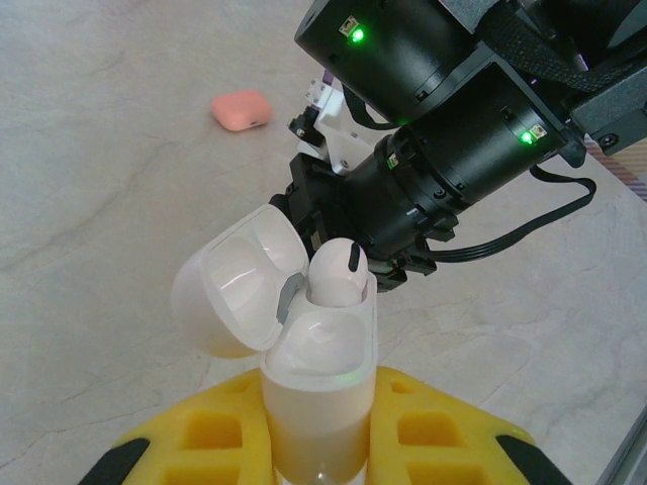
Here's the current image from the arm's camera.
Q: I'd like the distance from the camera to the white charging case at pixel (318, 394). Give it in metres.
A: ~0.064 metres
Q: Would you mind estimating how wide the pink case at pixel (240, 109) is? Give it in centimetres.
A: ~6.0 centimetres
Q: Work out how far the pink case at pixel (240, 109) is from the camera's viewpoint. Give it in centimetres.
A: ~40.6 centimetres
